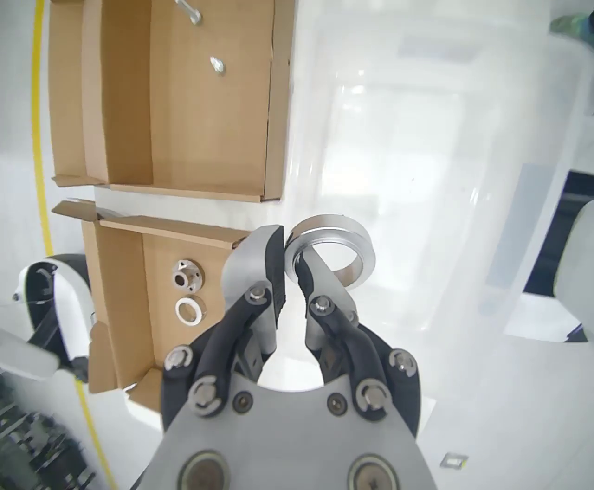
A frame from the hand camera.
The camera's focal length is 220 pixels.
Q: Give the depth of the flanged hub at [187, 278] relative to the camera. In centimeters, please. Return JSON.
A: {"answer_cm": 33.1}
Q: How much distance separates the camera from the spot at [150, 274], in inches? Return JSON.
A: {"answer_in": 14.8}
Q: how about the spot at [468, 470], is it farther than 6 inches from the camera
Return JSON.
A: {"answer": true}
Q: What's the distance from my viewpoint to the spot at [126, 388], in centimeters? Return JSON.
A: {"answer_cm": 40.2}
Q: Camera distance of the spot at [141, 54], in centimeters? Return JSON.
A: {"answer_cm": 27.3}
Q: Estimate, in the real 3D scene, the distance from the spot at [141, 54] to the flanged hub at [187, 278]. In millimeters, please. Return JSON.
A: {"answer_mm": 311}
